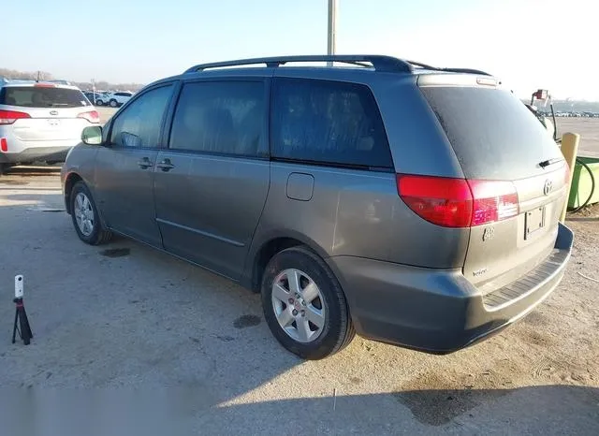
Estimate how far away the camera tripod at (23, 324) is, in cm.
317.4
